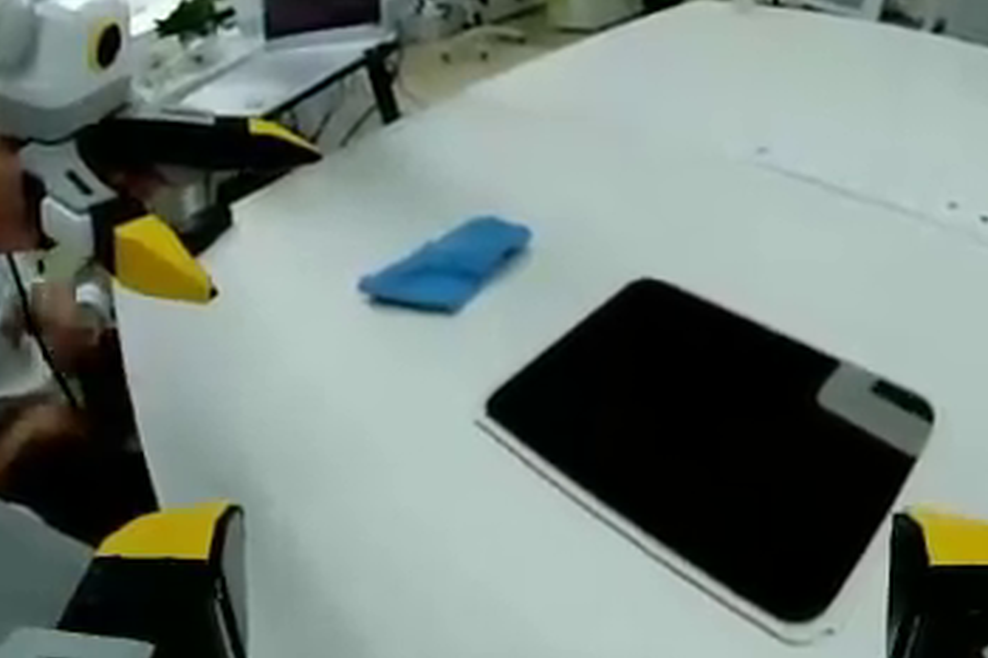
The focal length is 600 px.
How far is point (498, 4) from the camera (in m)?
4.29
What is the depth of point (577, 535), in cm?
27.0
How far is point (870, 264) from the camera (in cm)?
39.0
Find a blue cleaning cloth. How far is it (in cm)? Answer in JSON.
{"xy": [453, 266], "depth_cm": 45.9}
